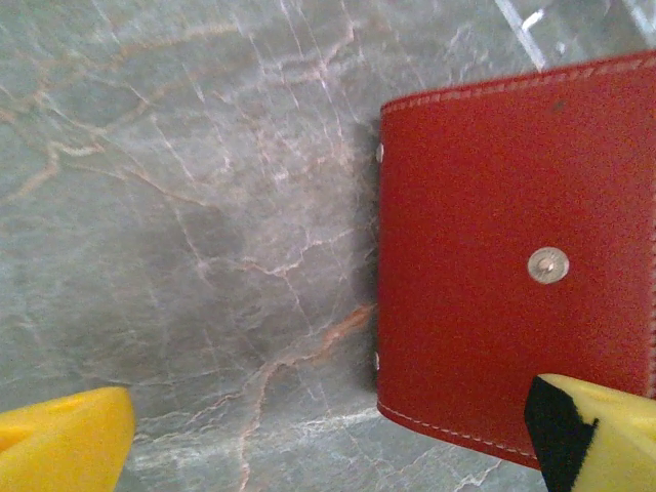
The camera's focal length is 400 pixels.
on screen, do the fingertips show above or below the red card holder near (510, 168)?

Below.

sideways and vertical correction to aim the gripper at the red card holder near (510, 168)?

Right: 5cm / up: 4cm.

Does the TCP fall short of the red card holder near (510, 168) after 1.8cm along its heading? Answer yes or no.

Yes.

